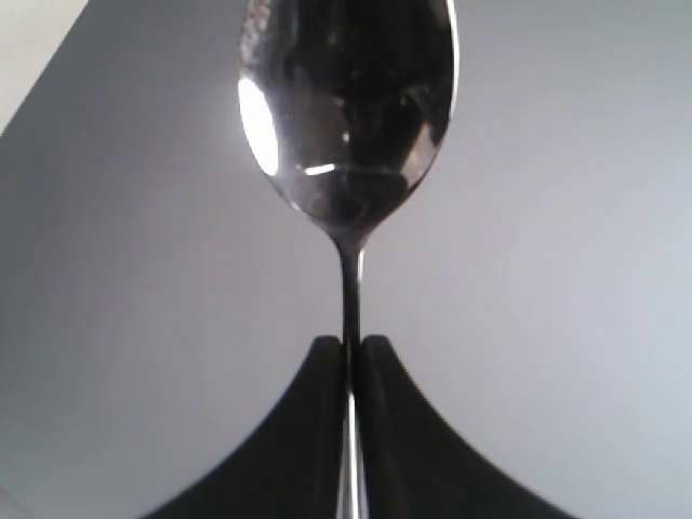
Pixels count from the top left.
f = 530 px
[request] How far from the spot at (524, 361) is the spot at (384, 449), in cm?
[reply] 80.2 centimeters
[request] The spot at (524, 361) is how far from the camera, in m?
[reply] 0.813 meters
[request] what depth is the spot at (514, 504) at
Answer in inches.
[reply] 2.4 inches
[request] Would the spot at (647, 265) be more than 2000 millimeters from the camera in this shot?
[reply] Nope
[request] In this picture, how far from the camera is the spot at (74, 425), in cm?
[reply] 99.6 centimeters
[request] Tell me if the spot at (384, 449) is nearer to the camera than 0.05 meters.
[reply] Nope
